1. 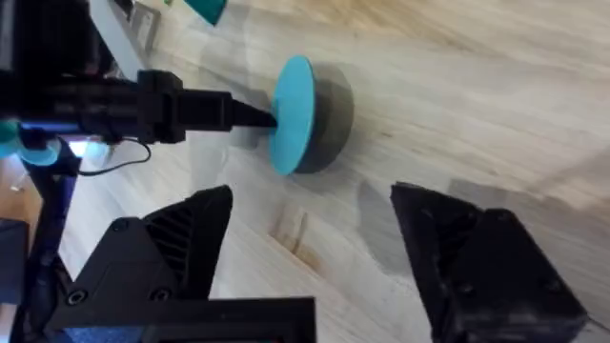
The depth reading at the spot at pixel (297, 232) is 35.0 centimetres.
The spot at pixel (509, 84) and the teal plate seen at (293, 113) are 17.5 centimetres apart.
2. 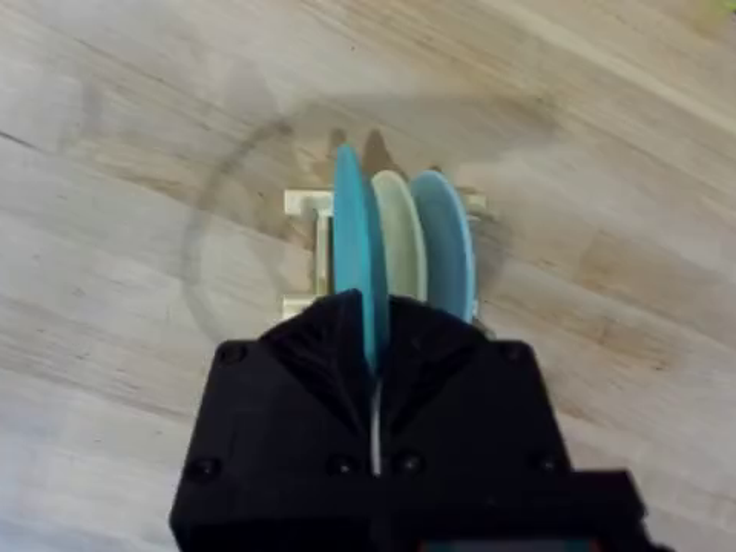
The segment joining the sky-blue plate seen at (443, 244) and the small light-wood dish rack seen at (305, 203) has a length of 10.5 centimetres.
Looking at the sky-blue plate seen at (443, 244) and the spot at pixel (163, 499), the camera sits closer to the sky-blue plate seen at (443, 244).
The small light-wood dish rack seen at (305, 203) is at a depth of 33.5 centimetres.
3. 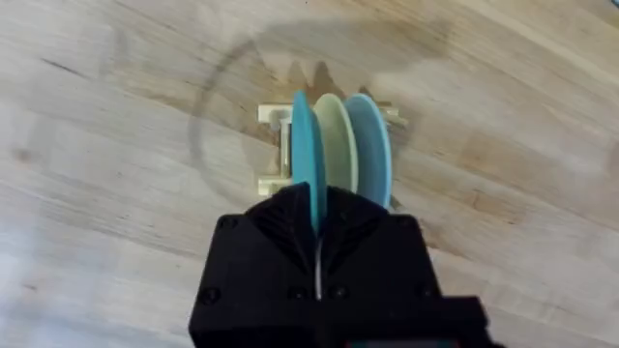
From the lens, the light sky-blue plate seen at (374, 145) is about 23.3 centimetres away.
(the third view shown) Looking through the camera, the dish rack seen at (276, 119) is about 30.7 centimetres away.
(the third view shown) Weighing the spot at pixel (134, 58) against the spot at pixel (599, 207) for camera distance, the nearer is the spot at pixel (134, 58).
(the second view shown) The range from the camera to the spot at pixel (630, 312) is 40.1 centimetres.
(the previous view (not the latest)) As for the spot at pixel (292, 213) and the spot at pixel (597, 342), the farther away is the spot at pixel (597, 342).
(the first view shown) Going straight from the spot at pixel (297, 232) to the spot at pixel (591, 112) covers 25.1 centimetres.
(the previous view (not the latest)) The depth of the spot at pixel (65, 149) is 32.6 centimetres.
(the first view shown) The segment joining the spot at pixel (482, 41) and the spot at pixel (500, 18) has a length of 1.9 centimetres.
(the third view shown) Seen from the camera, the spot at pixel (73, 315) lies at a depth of 34.8 centimetres.
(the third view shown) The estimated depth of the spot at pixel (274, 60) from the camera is 30.9 centimetres.
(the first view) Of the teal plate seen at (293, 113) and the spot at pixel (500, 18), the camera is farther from the teal plate seen at (293, 113).
